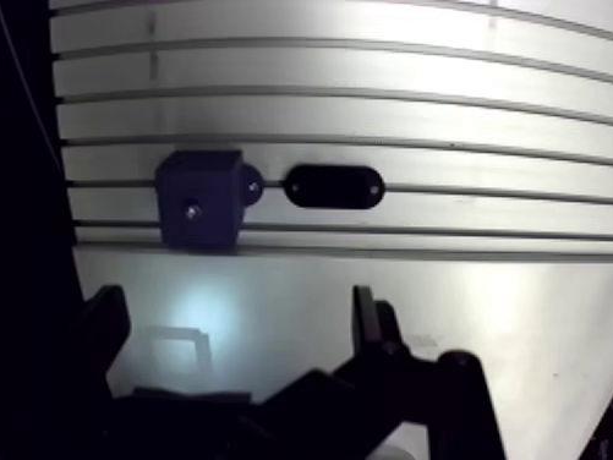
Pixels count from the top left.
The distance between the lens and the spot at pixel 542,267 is 51.9 cm.
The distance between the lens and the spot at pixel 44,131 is 47.6 cm.
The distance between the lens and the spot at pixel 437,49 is 43.8 cm.
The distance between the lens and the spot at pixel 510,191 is 49.7 cm.
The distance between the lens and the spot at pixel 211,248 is 52.7 cm.
